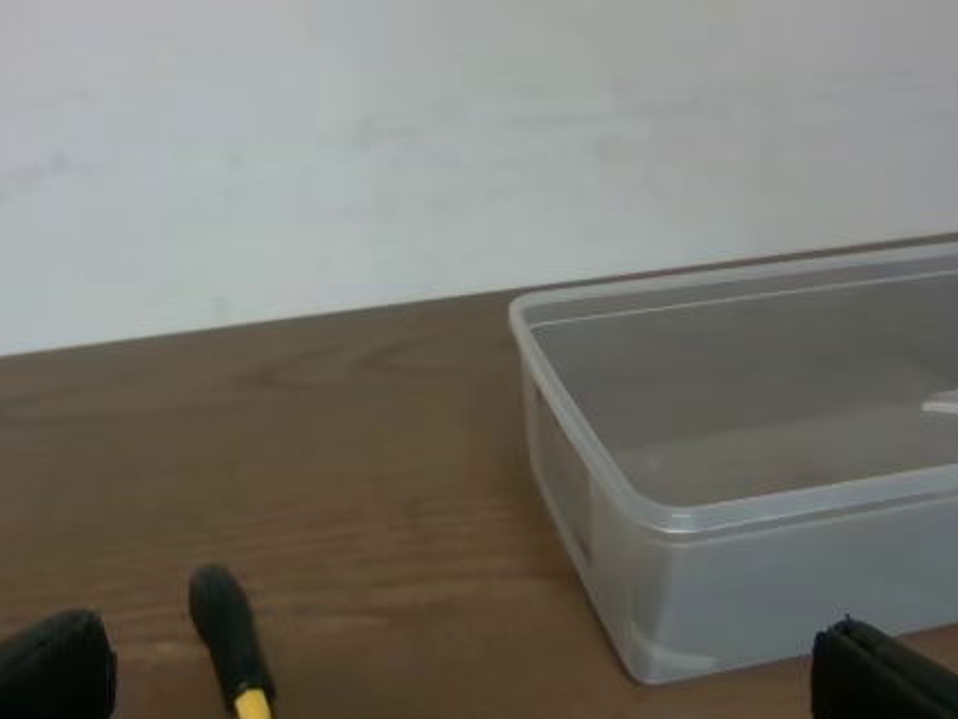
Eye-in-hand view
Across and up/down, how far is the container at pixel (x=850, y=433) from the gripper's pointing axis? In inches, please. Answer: right: 8.9 inches, down: 5.1 inches
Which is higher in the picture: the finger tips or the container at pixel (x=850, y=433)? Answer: the container at pixel (x=850, y=433)
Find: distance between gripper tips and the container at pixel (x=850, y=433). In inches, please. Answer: 15.6 inches
